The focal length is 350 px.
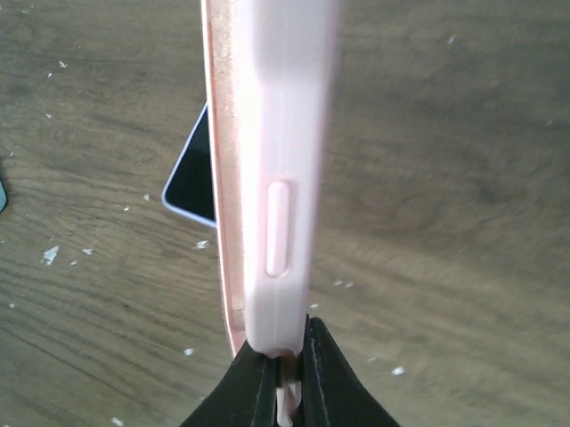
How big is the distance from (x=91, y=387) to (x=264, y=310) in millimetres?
297

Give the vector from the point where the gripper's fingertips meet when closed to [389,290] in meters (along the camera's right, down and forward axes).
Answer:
(0.074, 0.021, 0.152)

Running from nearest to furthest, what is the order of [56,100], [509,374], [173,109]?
[509,374]
[173,109]
[56,100]

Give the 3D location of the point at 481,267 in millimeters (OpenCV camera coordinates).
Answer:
(136, 37, 237)

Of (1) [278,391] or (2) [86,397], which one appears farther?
(2) [86,397]

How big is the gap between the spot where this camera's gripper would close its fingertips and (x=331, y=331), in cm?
16.5

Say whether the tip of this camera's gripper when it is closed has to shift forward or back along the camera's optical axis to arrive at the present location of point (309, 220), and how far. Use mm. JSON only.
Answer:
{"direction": "back", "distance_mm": 41}

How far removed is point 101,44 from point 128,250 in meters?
0.262

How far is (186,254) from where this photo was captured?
0.296 metres

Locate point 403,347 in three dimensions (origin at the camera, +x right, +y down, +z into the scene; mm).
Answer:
(82, 91, 234)

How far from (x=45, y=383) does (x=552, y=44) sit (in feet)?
1.642

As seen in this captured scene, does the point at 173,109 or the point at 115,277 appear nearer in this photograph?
the point at 115,277

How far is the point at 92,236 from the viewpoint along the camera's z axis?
1.074ft

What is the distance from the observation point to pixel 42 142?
383 mm

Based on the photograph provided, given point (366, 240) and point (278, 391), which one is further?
point (366, 240)

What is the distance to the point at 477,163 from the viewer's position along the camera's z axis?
0.258 meters

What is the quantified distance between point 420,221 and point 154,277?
0.222m

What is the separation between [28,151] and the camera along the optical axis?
38.4cm

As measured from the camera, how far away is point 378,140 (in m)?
0.283

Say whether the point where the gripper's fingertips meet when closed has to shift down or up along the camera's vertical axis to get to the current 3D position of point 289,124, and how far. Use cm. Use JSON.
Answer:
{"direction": "up", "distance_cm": 4.6}

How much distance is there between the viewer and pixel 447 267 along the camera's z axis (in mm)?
242

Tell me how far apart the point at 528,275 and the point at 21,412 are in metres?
0.410

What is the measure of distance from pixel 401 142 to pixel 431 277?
108mm

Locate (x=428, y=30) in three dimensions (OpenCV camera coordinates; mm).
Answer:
(128, -160, 302)

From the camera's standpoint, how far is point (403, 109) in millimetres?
286

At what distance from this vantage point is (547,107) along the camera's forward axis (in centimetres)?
25.7

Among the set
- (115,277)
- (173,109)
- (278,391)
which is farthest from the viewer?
(173,109)
